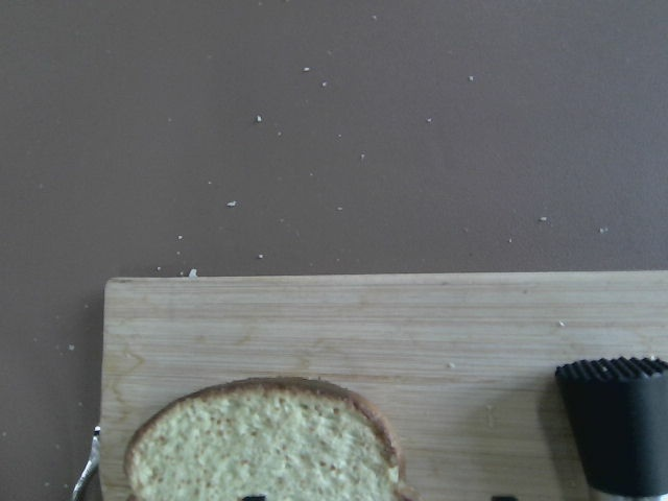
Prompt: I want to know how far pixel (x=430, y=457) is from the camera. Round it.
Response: 18cm

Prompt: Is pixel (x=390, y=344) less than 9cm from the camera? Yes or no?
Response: no

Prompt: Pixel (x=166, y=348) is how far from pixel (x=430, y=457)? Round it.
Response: 11cm

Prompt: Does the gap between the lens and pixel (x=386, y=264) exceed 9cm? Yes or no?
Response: yes

